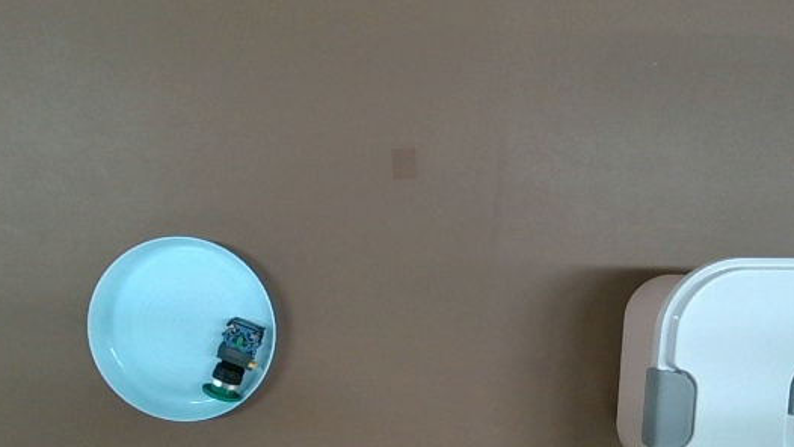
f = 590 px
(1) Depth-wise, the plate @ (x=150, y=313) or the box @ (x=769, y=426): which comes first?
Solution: box
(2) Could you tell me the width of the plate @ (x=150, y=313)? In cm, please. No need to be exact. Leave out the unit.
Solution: 18
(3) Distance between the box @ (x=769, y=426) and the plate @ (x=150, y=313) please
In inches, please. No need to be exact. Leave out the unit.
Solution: 22
